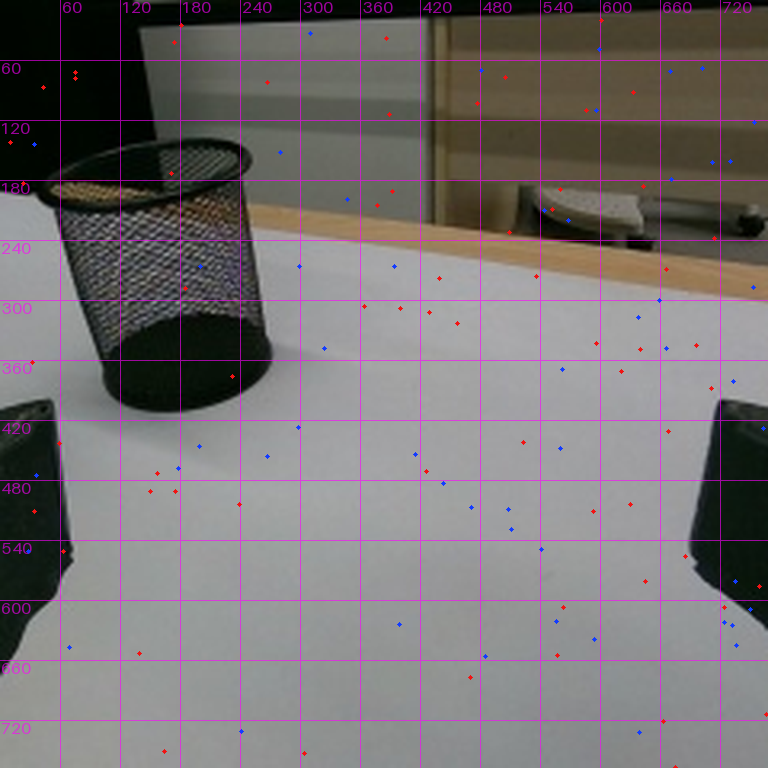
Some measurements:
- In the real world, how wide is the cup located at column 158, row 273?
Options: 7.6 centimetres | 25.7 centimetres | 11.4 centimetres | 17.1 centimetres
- 7.6 centimetres
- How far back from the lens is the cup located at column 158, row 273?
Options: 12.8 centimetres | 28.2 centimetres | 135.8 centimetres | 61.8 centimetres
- 28.2 centimetres
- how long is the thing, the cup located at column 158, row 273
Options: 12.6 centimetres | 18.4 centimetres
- 12.6 centimetres
